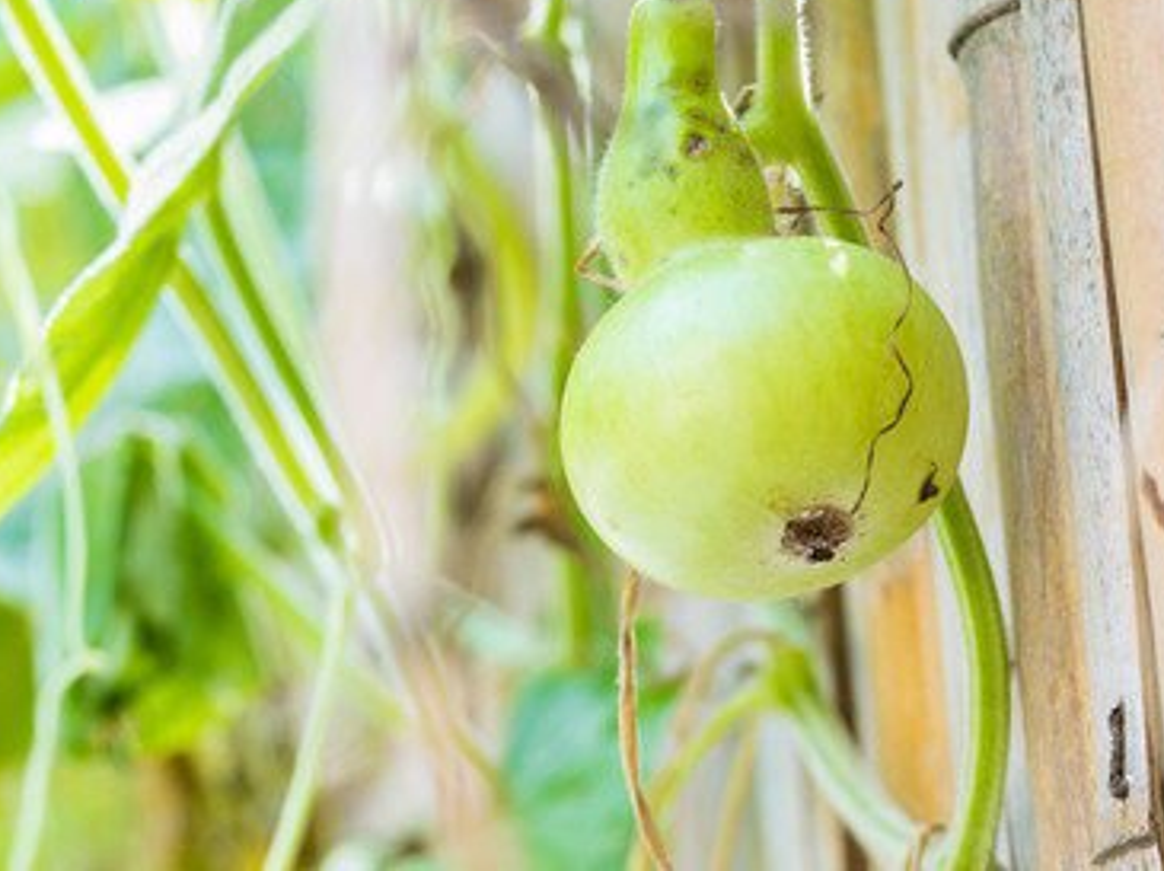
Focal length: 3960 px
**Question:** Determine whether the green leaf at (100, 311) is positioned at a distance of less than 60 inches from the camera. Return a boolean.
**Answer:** true

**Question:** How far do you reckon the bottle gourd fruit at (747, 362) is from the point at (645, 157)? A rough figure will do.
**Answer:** Close to 3 inches.

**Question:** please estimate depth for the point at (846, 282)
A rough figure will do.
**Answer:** It's 32 inches away.

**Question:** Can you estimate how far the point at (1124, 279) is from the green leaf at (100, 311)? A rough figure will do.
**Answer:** Best guess: 12 inches.

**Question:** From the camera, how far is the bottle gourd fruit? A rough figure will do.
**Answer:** 32 inches from the camera.

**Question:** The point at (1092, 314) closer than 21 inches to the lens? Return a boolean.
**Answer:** false

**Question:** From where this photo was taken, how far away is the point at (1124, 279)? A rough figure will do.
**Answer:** I'd say 34 inches.

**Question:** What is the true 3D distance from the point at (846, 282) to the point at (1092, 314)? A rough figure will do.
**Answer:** I'd say 4 inches.

